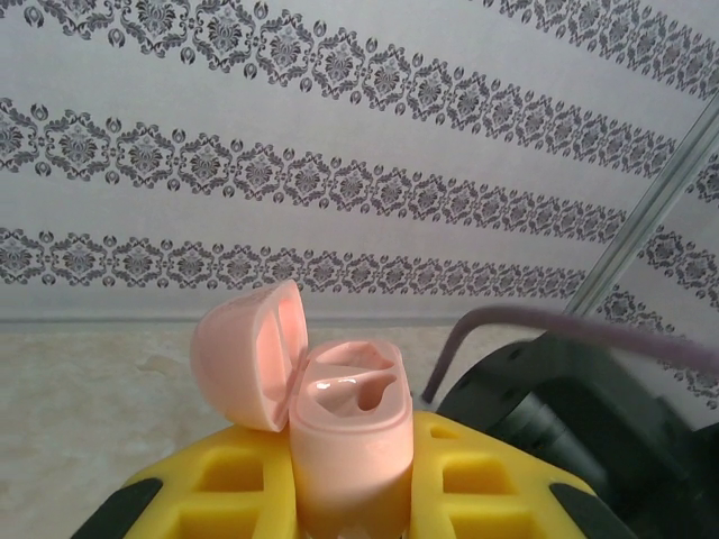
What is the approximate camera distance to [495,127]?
1.932 ft

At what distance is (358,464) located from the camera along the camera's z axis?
6.4cm

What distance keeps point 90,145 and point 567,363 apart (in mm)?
461

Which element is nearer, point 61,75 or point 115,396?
point 61,75

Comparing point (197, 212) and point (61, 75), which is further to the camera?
point (197, 212)

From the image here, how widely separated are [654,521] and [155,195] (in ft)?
1.61

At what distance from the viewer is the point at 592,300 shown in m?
0.88

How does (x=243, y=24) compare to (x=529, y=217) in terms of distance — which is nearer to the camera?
(x=243, y=24)

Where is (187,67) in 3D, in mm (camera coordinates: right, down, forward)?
(-158, -197, 421)

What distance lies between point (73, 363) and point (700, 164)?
0.95m

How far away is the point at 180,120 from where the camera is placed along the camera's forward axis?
1.466ft

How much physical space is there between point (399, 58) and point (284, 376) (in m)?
0.49

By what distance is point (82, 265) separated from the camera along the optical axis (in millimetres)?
497

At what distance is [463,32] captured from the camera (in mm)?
496

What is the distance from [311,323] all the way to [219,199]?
0.23m

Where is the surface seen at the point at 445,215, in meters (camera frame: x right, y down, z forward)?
(0.137, -0.085, 0.648)

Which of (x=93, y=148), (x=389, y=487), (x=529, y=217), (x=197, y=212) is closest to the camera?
(x=389, y=487)

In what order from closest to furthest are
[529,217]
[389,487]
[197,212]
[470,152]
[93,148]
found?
1. [389,487]
2. [93,148]
3. [197,212]
4. [470,152]
5. [529,217]

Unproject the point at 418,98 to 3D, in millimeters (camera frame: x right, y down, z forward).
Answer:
(79, -209, 525)

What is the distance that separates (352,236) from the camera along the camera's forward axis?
0.61m

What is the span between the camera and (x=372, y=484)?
0.07 meters

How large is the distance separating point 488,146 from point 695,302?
0.46 meters

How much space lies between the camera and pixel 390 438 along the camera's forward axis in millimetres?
65
